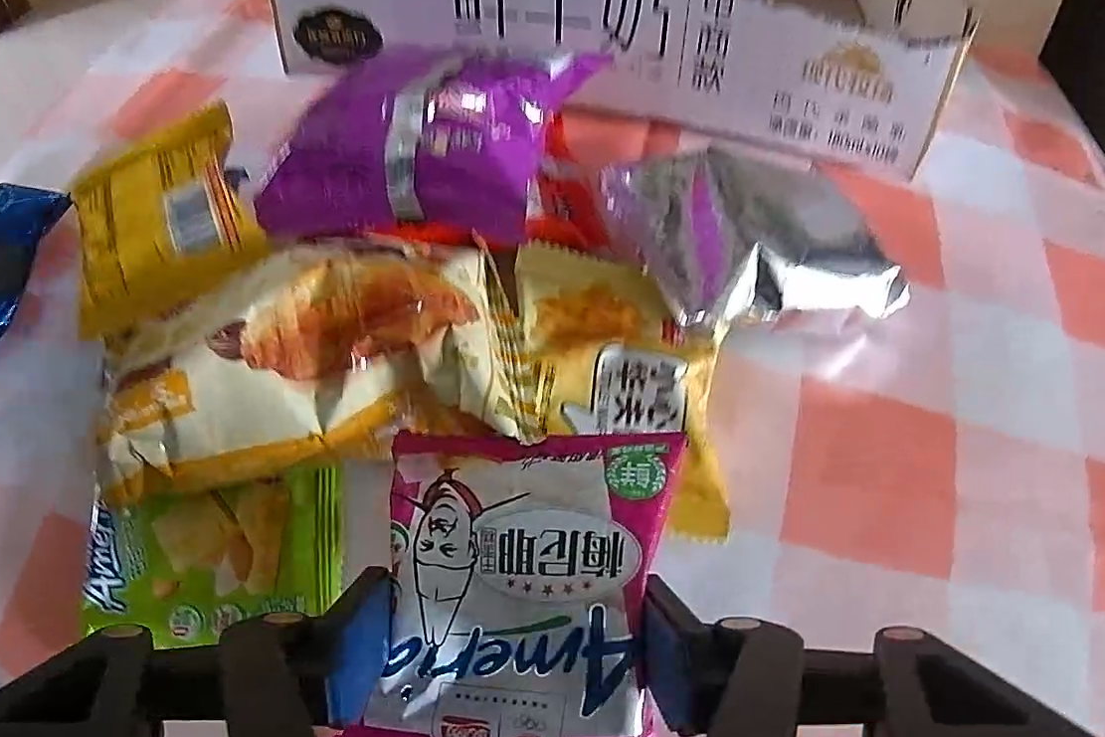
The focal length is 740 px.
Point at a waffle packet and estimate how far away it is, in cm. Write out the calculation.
Location: (621, 354)
Endpoints: (535, 399), (709, 385)
Size in pixels = sqrt((709 - 535)^2 + (399 - 385)^2) = 175 px
Real size ≈ 4.8 cm
Depth = focal length * real size / size in pixels = 740 * 4.8 / 175 = 20.3 cm
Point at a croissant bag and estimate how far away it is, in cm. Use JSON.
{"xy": [294, 354], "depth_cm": 17.3}
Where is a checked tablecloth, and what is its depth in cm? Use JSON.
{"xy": [979, 454], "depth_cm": 20.2}
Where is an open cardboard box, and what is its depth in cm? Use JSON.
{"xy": [631, 26], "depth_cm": 24.5}
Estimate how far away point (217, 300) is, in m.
0.181
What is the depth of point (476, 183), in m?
0.191
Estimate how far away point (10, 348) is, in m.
0.243
